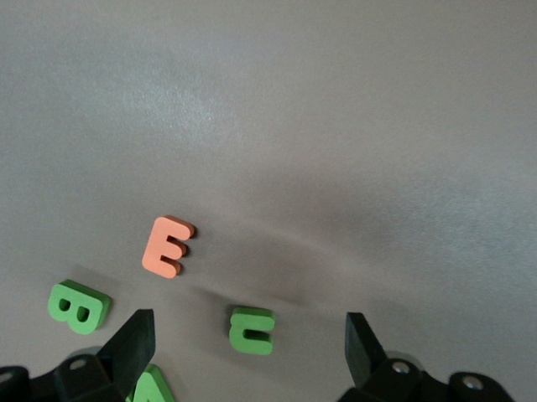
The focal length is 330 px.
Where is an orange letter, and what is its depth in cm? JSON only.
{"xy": [164, 249], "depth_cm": 17.9}
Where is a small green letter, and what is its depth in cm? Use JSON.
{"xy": [77, 305], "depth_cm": 18.8}
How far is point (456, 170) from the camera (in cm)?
17.1
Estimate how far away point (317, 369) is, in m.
0.192
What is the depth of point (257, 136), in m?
0.176
